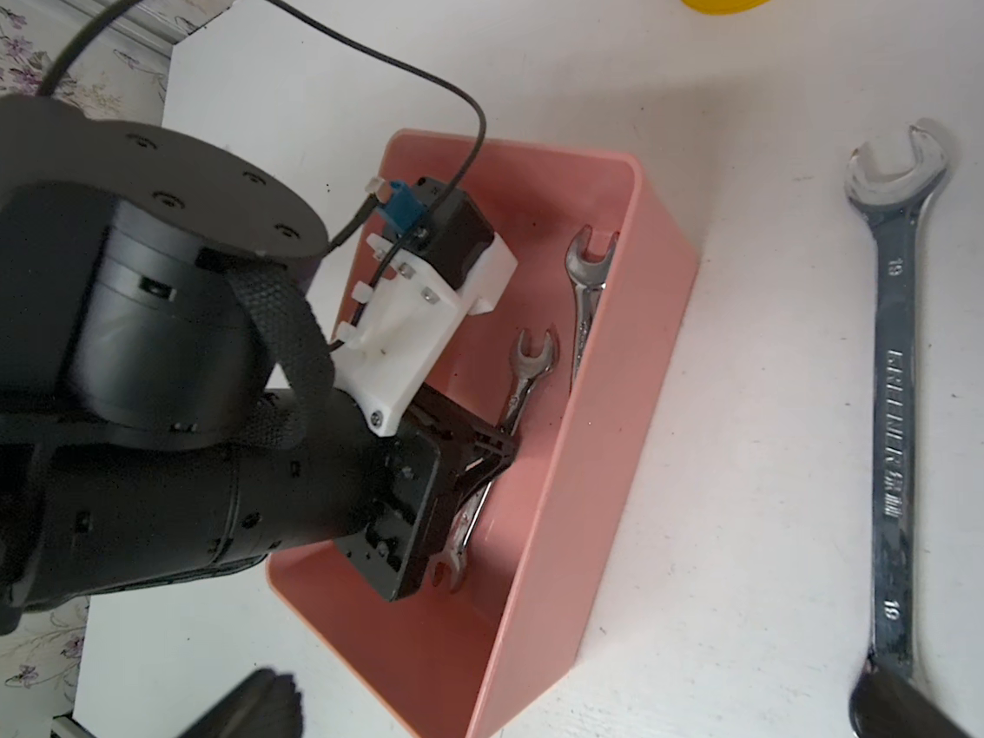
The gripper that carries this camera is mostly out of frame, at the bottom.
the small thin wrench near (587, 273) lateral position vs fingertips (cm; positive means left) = -1.5
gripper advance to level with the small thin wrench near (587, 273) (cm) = 24.0
